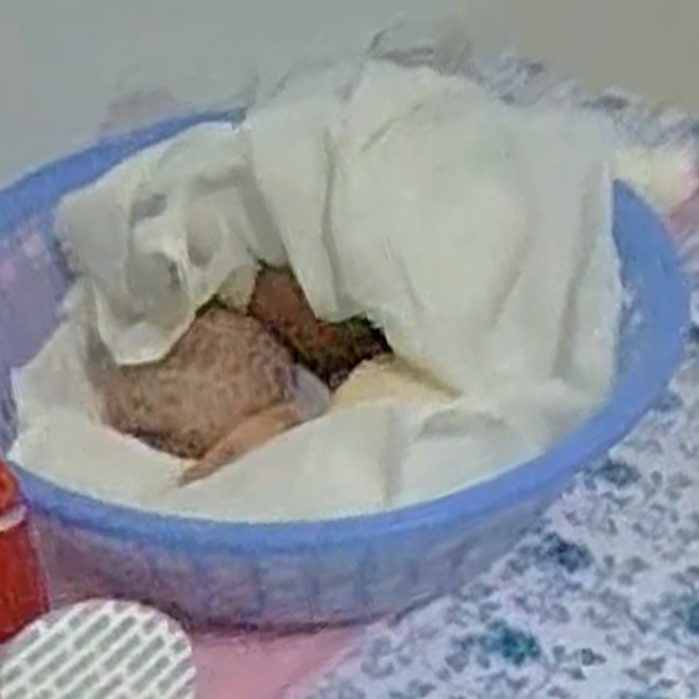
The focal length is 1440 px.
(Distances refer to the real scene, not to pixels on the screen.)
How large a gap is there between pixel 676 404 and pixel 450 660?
7.76 inches

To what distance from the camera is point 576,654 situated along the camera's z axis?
566mm

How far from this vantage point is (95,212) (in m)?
0.643

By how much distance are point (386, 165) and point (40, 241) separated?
15.8 cm

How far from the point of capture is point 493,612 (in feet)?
1.910

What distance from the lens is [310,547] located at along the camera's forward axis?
0.478 meters

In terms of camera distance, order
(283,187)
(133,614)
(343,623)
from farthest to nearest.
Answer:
(283,187) → (343,623) → (133,614)

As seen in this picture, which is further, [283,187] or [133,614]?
[283,187]

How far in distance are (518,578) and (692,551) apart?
0.258 ft

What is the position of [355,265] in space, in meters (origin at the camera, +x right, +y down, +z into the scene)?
(0.003, -0.038, 0.663)

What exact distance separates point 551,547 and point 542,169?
0.172 meters

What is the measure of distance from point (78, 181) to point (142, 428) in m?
0.115

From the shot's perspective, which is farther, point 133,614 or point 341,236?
point 341,236

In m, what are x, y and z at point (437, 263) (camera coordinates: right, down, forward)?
(0.040, -0.039, 0.672)

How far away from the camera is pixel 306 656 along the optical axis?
56.5 centimetres

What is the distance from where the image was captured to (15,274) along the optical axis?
654 millimetres

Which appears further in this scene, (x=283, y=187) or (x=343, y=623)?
(x=283, y=187)

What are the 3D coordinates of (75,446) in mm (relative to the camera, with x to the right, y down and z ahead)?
(-120, 42, 629)

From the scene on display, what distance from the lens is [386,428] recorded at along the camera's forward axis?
52.8 centimetres

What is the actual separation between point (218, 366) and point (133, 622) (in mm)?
236

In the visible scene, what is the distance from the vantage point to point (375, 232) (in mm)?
657

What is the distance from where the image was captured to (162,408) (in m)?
0.638

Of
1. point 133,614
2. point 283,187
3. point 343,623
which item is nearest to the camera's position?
point 133,614
